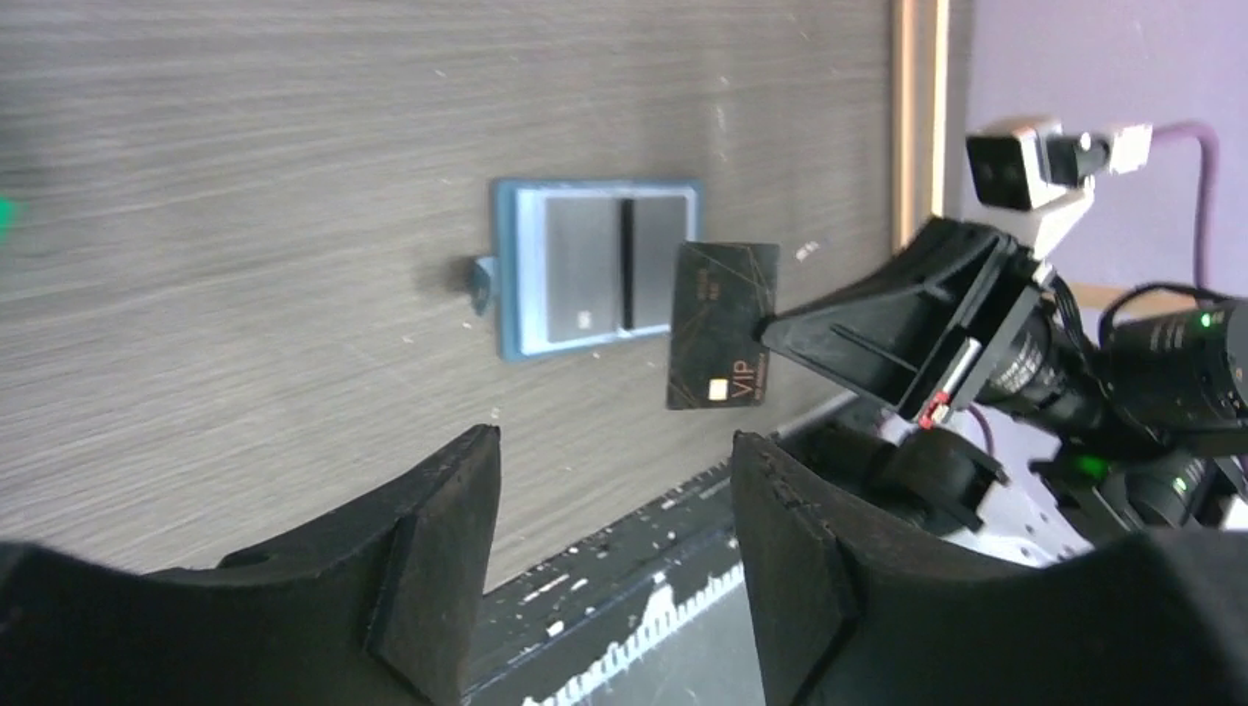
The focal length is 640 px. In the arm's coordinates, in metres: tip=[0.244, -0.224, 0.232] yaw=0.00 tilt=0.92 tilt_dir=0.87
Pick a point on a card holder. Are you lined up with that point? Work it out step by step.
Card holder: pixel (508, 280)
Spot straight below the gripper: (333, 322)
Offset right in the image ≈ 0.094 m
Offset up in the image ≈ 0.015 m
Image right, in the arm's axes = (cos(yaw), sin(yaw)) = (cos(0.00), sin(0.00)) = (1.000, 0.000)
Image up, in the arm's axes = (-sin(yaw), cos(yaw)) = (0.000, 1.000)
Move = offset right · image right + offset up · image up = 0.094 · (1.000, 0.000) + 0.015 · (0.000, 1.000) = (0.094, 0.015) m
Goal = tip + move = (0.244, -0.224) + (0.094, 0.015) = (0.338, -0.209) m
Distance to move = √(0.094² + 0.015²) = 0.095 m
Lined up (within 0.02 m)? 0.095 ≥ 0.02, so no
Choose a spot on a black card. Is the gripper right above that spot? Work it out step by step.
Black card: pixel (718, 327)
Spot straight below the gripper: (333, 322)
Offset right in the image ≈ 0.143 m
Offset up in the image ≈ -0.003 m
Image right, in the arm's axes = (cos(yaw), sin(yaw)) = (cos(0.00), sin(0.00)) = (1.000, 0.000)
Image up, in the arm's axes = (-sin(yaw), cos(yaw)) = (0.000, 1.000)
Move = offset right · image right + offset up · image up = 0.143 · (1.000, 0.000) + (-0.003) · (0.000, 1.000) = (0.143, -0.003) m
Goal = tip + move = (0.244, -0.224) + (0.143, -0.003) = (0.387, -0.227) m
Distance to move = √(0.143² + (-0.003)²) = 0.143 m
Lined up (within 0.02 m)? 0.143 ≥ 0.02, so no
